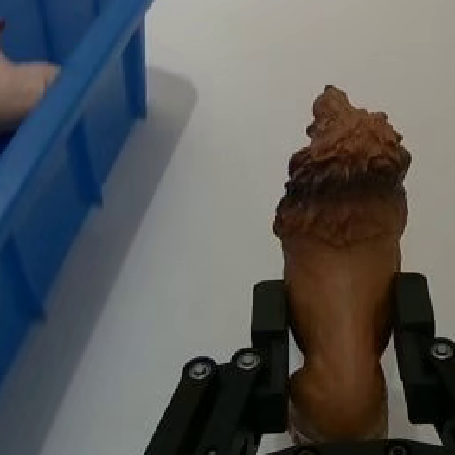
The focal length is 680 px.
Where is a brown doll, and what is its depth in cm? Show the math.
Location: (341, 232)
Endpoints: (284, 260), (397, 271)
Apparent size = √((397 - 284)² + (271 - 260)²) = 114 px
Actual size ≈ 2.8 cm
Depth = focal length × actual size / apparent size = 680 × 2.8 / 114 = 16.7 cm
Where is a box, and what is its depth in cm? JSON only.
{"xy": [101, 82], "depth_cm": 21.1}
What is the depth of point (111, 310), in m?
0.23
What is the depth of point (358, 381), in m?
0.15
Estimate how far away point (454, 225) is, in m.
0.27
